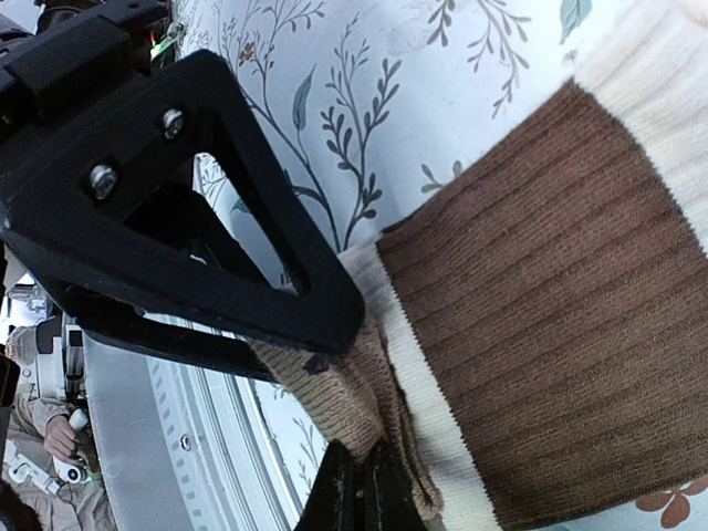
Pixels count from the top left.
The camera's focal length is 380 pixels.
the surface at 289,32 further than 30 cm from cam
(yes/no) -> no
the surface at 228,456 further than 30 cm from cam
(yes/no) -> no
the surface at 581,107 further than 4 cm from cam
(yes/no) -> yes
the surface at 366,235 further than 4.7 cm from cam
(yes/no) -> yes
